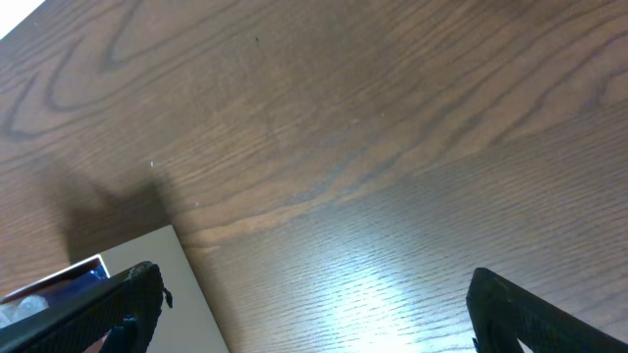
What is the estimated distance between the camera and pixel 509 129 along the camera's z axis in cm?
25.5

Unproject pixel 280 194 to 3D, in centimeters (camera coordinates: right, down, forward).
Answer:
(-3.1, 2.0, 32.2)

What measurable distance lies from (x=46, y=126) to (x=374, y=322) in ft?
1.514

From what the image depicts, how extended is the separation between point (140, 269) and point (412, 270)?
0.256m

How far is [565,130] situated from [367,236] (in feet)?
0.592

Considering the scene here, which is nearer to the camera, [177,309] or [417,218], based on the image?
[417,218]

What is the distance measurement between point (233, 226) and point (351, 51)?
0.214m

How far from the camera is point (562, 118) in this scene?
24.3 cm

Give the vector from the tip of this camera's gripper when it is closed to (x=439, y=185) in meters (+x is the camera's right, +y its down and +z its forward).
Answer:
(0.112, -0.025, 0.182)

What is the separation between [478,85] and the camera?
25.7cm

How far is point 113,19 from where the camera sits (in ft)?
1.155

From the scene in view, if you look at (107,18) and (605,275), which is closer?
(605,275)

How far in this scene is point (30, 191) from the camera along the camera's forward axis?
0.430 metres

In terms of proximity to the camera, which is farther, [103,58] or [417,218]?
[103,58]

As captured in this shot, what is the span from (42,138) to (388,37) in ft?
1.454

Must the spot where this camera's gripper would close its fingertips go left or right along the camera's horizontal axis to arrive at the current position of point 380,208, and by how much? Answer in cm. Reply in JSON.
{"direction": "right", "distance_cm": 6.4}

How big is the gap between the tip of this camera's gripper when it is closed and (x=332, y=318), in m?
0.257

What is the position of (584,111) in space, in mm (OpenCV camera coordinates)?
(207, -48, 239)

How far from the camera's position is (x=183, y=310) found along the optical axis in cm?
33.8

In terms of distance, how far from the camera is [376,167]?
0.290 meters

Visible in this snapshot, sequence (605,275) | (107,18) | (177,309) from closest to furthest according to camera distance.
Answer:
(605,275) < (177,309) < (107,18)

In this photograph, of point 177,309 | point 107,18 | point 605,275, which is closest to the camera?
point 605,275

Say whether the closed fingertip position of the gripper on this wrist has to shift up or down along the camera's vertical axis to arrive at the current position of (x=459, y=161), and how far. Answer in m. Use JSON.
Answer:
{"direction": "up", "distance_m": 0.046}

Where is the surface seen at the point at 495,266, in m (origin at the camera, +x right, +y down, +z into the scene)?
(0.159, 0.079, 0.273)

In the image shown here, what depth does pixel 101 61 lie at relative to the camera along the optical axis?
365 millimetres

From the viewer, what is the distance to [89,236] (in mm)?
409
